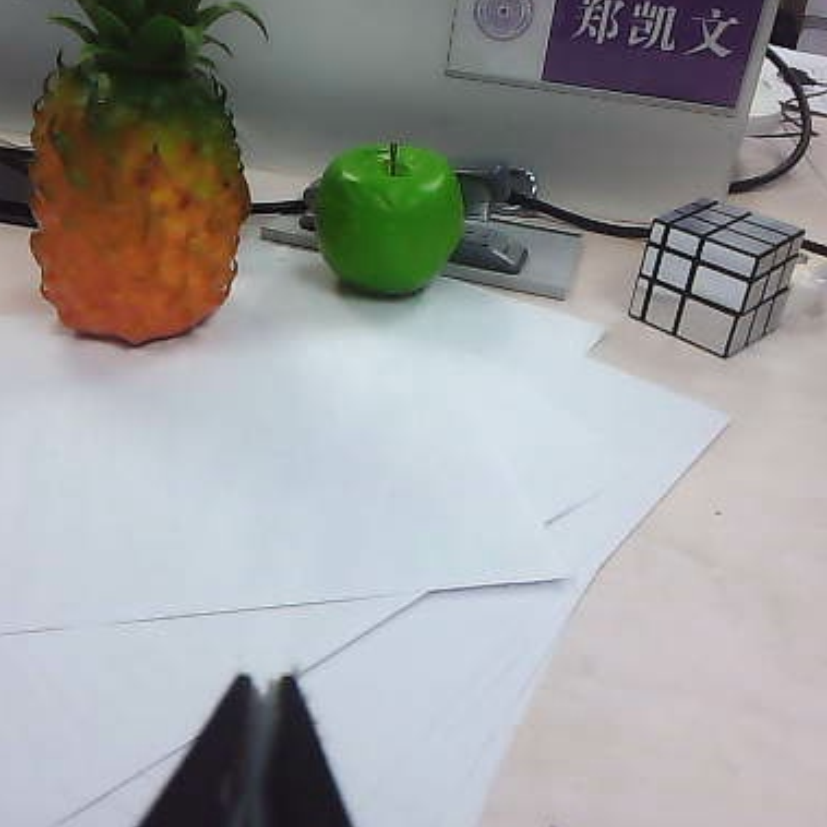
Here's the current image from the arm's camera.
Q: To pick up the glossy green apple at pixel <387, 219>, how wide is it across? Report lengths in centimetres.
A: It measures about 7.5cm.
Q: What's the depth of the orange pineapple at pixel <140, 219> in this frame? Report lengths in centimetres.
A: About 42.7cm from the camera.
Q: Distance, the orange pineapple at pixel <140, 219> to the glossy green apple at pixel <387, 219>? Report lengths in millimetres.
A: Straight line: 127mm.
